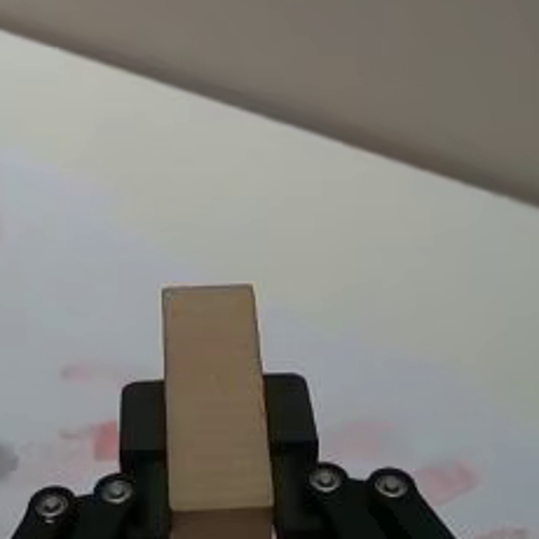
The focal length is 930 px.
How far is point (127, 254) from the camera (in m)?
0.337
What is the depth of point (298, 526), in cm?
15.0
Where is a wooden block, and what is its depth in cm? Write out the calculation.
Pixel: (221, 486)
Edges: (166, 432), (265, 428)
Apparent size = √((265 - 166)² + (432 - 428)²) = 99 px
Actual size ≈ 1.7 cm
Depth = focal length × actual size / apparent size = 930 × 1.7 / 99 = 16.0 cm
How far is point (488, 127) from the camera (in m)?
0.366
